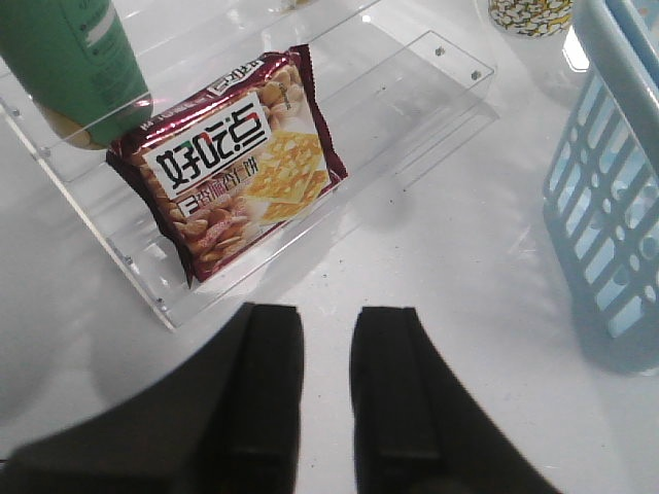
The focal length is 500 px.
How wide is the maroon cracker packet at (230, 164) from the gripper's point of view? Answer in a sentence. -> Width-wise, the maroon cracker packet at (230, 164) comes in at 13.3 cm.
